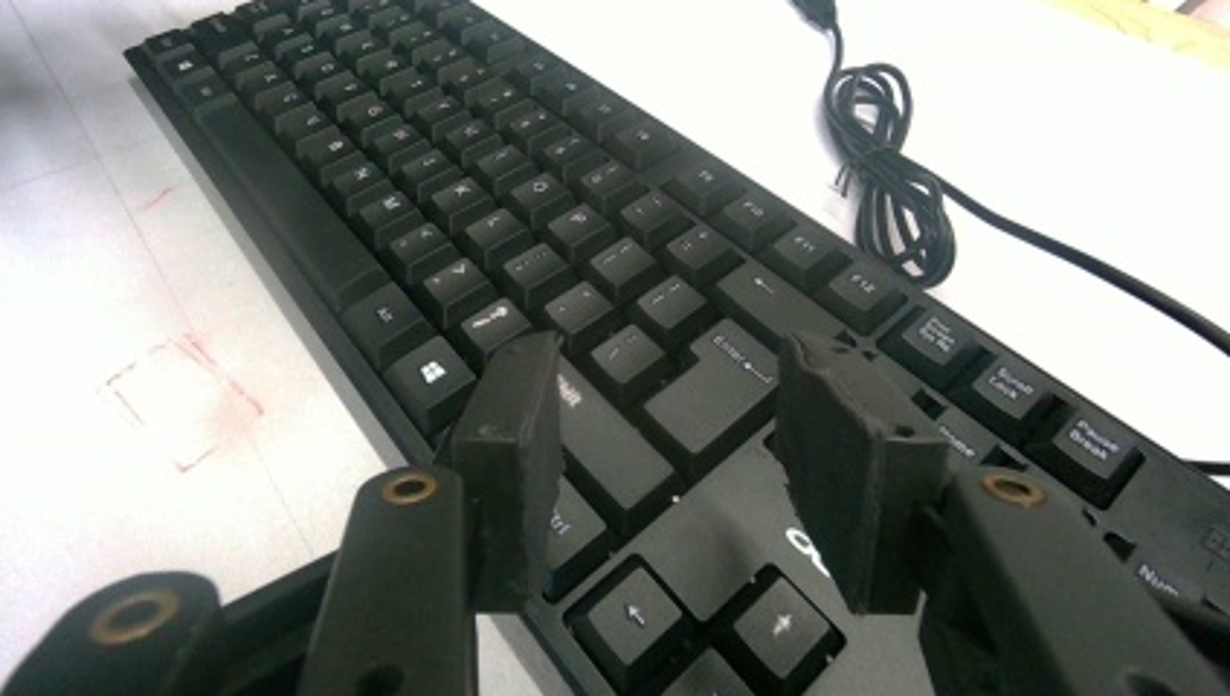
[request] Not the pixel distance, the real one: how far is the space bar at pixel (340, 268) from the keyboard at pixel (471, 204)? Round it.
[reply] 4 cm
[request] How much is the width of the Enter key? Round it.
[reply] 2 cm
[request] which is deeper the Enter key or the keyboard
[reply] the keyboard
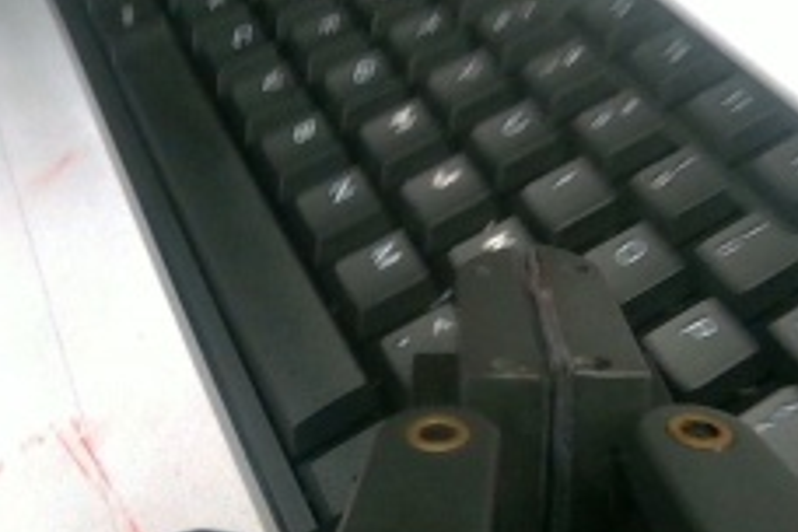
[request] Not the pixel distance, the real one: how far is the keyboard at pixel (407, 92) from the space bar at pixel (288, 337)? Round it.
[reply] 6 cm
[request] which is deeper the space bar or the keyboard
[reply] the keyboard
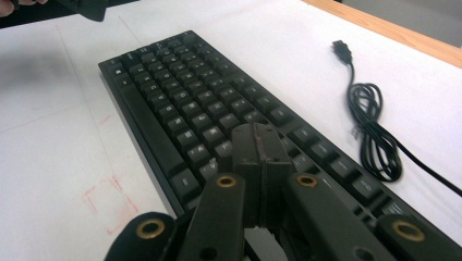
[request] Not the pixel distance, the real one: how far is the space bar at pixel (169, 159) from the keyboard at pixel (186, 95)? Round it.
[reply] 7 cm
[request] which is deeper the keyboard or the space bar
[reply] the keyboard
